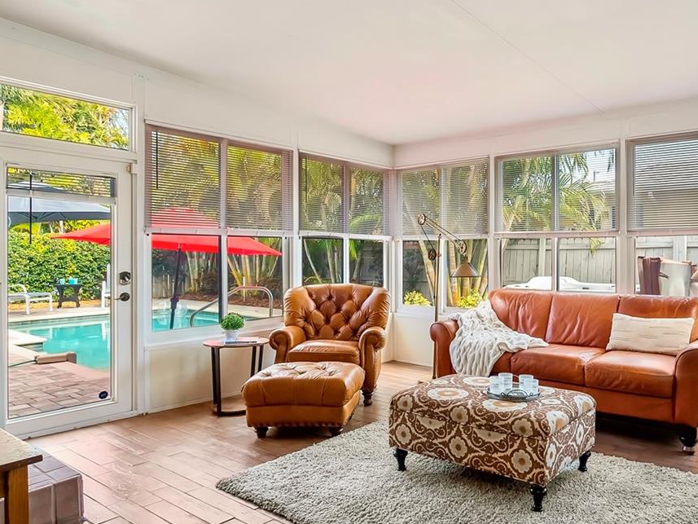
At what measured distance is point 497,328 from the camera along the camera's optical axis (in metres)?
4.59

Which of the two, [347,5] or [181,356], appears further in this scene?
[181,356]

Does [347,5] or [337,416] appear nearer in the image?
[347,5]

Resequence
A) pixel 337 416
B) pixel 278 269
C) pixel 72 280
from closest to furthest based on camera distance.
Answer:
pixel 337 416 → pixel 72 280 → pixel 278 269

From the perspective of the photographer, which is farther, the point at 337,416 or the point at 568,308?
the point at 568,308

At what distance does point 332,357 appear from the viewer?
14.9 feet

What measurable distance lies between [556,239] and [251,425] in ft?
10.9

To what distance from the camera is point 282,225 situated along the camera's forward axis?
18.4 feet

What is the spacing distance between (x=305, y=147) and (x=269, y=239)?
102 centimetres

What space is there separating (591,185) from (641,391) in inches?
91.8

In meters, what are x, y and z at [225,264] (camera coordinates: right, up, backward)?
(-1.05, -0.03, -5.24)

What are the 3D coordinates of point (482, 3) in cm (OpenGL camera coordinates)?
(76, 144, -292)

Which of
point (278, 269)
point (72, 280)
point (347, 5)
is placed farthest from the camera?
point (278, 269)

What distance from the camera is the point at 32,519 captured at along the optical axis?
2734mm

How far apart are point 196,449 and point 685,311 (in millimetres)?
3760

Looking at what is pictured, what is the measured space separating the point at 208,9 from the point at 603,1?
7.35 feet

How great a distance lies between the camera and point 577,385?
369cm

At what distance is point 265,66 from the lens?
4.28 meters

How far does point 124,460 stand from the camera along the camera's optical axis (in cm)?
370

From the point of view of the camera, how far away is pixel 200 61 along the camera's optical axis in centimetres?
434

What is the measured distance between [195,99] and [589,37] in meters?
3.26

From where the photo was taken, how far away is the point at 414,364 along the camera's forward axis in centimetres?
632

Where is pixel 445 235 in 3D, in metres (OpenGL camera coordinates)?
(1.16, 0.31, -6.22)
